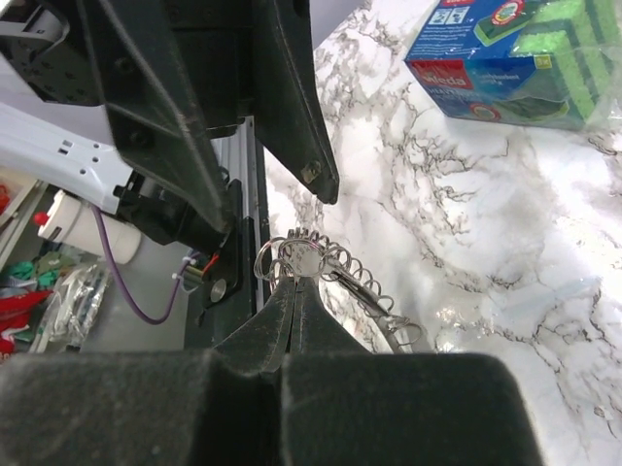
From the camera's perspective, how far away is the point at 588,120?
242mm

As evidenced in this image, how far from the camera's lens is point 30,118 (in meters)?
0.384

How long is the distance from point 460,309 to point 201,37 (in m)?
0.220

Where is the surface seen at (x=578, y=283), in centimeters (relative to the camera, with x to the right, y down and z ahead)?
(15.0, 2.8, 21.3)

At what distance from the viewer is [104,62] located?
0.148m

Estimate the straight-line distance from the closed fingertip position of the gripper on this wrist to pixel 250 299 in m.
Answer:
0.291

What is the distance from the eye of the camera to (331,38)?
575mm

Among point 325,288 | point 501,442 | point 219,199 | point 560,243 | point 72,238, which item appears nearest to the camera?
point 501,442

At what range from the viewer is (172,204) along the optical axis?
1.435 feet

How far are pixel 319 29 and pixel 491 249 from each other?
49.3 centimetres

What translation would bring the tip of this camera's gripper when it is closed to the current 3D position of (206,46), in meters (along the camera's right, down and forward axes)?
(-0.041, -0.103, 0.018)

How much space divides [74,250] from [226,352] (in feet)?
8.236

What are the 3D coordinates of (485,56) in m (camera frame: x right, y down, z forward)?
(0.107, -0.111, 0.236)

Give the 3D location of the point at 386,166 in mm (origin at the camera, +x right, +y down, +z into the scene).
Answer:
(70, -66, 366)

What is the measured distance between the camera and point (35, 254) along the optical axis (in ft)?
7.856

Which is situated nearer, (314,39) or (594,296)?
(594,296)

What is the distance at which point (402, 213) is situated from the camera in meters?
0.327

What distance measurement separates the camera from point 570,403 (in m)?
0.193

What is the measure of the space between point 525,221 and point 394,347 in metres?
0.122

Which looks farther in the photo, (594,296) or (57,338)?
(57,338)

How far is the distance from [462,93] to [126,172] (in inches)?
13.57

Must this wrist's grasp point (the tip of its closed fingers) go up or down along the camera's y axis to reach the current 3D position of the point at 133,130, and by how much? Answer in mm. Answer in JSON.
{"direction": "up", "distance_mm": 66}

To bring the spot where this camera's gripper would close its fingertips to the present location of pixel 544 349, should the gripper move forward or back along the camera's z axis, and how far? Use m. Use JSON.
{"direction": "forward", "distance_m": 0.062}

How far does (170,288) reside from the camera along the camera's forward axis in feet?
1.911

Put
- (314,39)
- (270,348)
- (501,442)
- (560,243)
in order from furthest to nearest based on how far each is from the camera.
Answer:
(314,39), (560,243), (270,348), (501,442)

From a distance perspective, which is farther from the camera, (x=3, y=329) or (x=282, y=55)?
(x=3, y=329)

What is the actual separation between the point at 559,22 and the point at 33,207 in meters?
2.589
